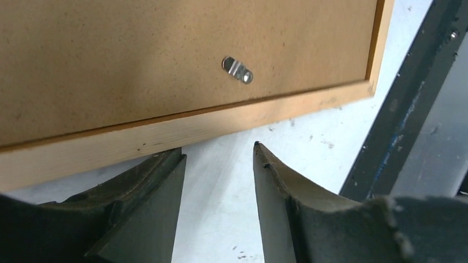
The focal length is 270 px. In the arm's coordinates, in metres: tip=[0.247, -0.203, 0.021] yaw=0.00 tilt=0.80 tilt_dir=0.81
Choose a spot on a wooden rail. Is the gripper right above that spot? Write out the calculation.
Wooden rail: at (212, 129)
Where the gripper would land: (209, 143)
Gap right in the picture ≈ 0.001 m
Gap up in the picture ≈ 0.008 m
Picture right, in the arm's axes = (cos(yaw), sin(yaw)) = (cos(0.00), sin(0.00)) = (1.000, 0.000)
Picture up, in the arm's axes = (-sin(yaw), cos(yaw)) = (0.000, 1.000)
Move = gap right × picture right + gap up × picture up = 0.001 × (1.000, 0.000) + 0.008 × (0.000, 1.000) = (0.001, 0.008) m
New position = tip + move = (0.247, -0.203) + (0.001, 0.008) = (0.248, -0.195) m
Length of the move = √(0.001² + 0.008²) = 0.008 m
Lined up (within 0.02 m)? 0.008 < 0.02, so yes
